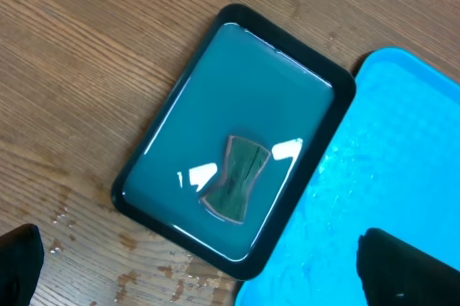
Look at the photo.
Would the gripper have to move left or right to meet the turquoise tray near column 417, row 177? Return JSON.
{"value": "right"}
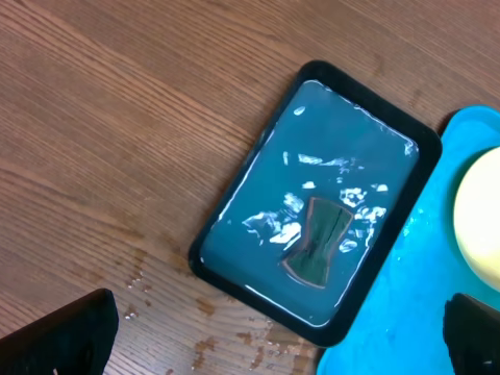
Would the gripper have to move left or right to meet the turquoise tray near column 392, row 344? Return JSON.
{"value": "right"}
